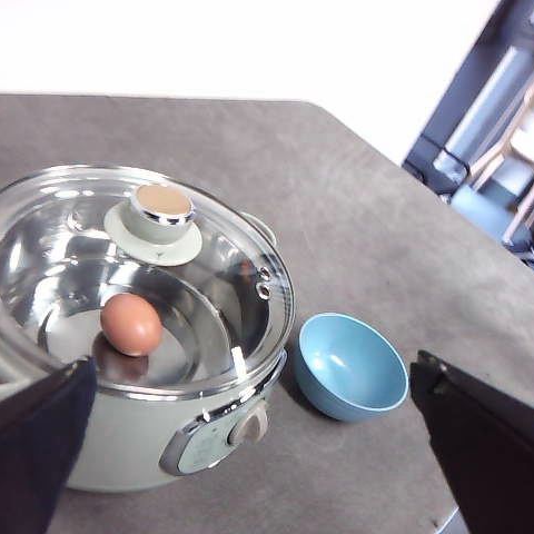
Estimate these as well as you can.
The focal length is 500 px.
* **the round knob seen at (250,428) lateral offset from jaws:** 0.3 cm left
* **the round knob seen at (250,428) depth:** 36.2 cm
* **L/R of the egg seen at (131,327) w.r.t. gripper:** left
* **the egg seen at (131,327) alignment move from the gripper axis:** 10.0 cm left, 11.6 cm down
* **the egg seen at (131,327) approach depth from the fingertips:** 25.0 cm
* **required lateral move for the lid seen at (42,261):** left
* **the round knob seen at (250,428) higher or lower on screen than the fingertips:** lower
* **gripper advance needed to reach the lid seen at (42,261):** 26.5 cm
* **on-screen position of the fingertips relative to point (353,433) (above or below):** above
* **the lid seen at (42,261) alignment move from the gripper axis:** 16.9 cm left, 6.5 cm down
